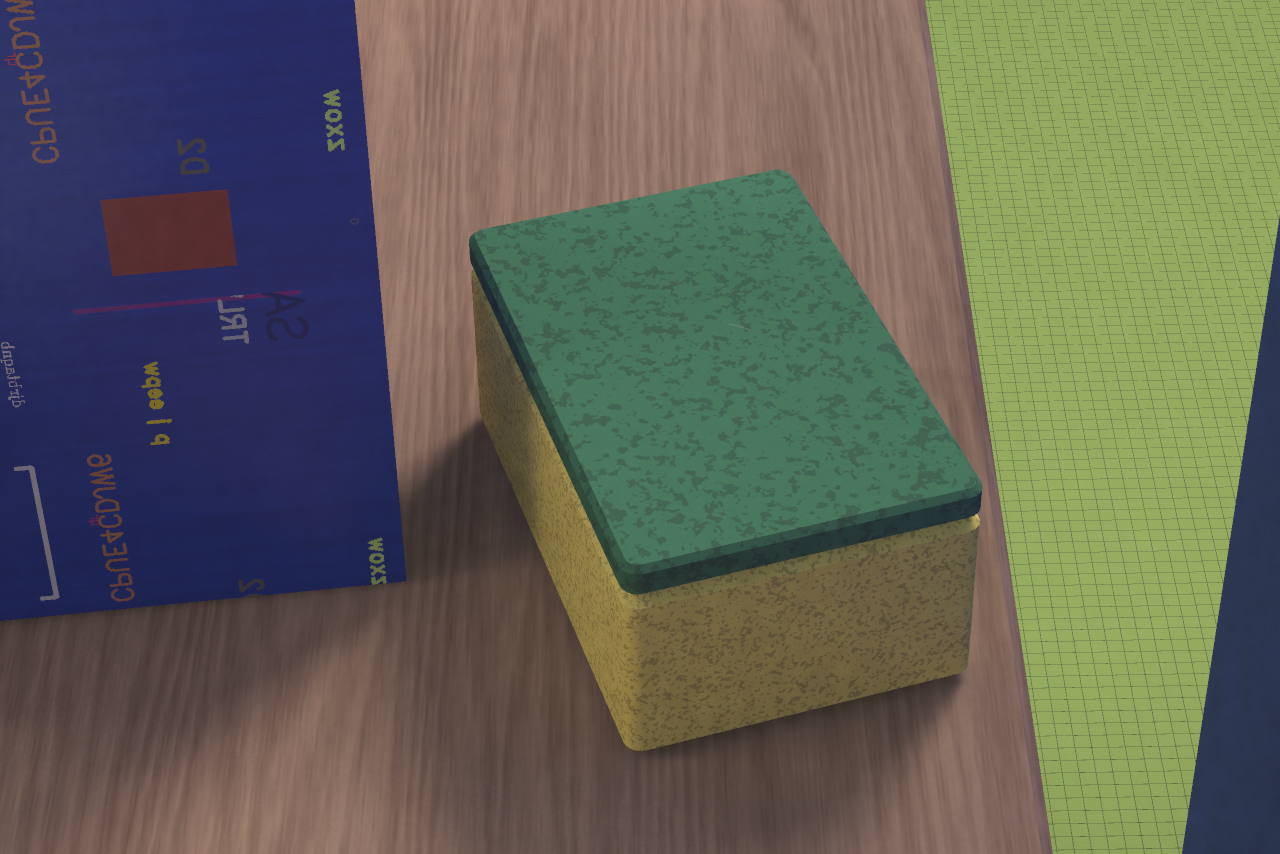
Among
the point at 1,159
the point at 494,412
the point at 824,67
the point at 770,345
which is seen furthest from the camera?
the point at 824,67

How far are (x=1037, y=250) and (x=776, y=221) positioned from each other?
5.323 feet

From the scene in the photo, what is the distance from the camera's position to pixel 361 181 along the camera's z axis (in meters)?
0.443

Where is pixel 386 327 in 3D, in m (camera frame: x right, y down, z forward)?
(-0.046, -0.018, 0.548)

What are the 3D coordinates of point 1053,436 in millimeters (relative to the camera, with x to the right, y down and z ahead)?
(268, 6, 1952)

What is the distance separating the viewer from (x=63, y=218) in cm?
44.0

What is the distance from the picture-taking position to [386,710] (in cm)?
47.5

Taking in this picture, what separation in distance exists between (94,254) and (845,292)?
0.400 ft

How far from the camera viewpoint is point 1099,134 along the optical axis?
2.208m

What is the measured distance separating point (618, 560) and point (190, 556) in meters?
0.082

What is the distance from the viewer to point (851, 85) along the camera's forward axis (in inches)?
23.80

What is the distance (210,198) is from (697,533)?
3.42 inches

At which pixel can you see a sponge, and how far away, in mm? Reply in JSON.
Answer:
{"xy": [722, 458], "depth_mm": 458}

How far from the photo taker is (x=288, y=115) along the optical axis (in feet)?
1.423

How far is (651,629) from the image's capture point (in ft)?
1.470

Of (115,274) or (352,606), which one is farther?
(352,606)

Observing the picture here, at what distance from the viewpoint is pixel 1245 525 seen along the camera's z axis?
1246 millimetres

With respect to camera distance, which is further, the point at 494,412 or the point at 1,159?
the point at 494,412
